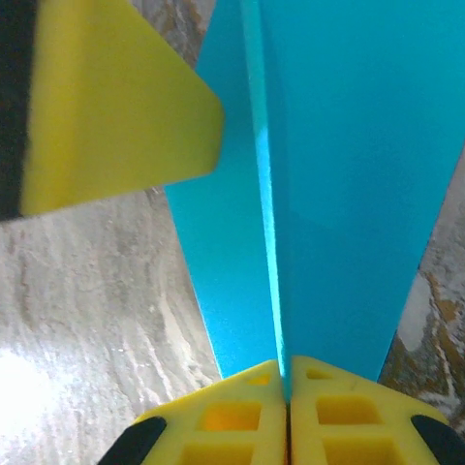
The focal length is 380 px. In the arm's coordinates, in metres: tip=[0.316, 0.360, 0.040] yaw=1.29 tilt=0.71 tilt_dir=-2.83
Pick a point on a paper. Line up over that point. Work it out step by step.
Paper: pixel (361, 145)
Going straight down, the gripper lands at: (315, 362)
Offset right in the image: about 0.017 m
Offset up in the image: about 0.061 m
Image right, in the arm's axes = (cos(yaw), sin(yaw)) = (cos(1.29), sin(1.29)) = (0.277, 0.961)
Image up, in the arm's axes = (-sin(yaw), cos(yaw)) = (-0.961, 0.277)
Move = offset right * image right + offset up * image up = 0.017 * (0.277, 0.961) + 0.061 * (-0.961, 0.277) = (-0.054, 0.033) m
New position = tip + move = (0.316, 0.360) + (-0.054, 0.033) = (0.262, 0.393) m
Length of the move = sqrt((-0.054)^2 + 0.033^2) = 0.063 m
Lined up already (within 0.02 m)? 0.063 >= 0.02, so no
